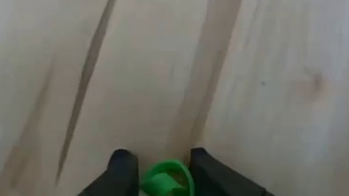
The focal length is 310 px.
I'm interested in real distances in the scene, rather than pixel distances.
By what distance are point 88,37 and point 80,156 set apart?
0.039 m

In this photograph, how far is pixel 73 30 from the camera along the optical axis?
100 millimetres

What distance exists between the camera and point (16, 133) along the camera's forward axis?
0.095 meters

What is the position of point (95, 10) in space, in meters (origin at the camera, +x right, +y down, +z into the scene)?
(-0.027, -0.029, 0.102)

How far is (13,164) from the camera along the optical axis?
0.308 ft

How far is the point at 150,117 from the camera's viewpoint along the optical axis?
102 millimetres

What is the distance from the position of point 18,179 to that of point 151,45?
6.2 centimetres

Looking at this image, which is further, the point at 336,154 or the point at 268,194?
the point at 336,154

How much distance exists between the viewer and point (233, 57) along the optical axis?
11.0cm

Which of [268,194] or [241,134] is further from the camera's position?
[241,134]

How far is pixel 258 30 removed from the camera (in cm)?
11.2

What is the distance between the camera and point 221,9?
0.110 meters

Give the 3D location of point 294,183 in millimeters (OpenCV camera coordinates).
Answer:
(40, 30, 110)

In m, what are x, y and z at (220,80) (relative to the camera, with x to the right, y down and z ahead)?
(0.015, -0.006, 0.108)

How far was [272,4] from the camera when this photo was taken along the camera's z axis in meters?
0.113

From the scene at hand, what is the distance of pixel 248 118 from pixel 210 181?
1.31 inches

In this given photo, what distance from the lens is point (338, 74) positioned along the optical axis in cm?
11.5

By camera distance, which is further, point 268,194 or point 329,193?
point 329,193

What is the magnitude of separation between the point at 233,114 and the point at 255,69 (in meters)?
0.017

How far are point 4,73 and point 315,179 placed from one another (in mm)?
110

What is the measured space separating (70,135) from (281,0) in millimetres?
85
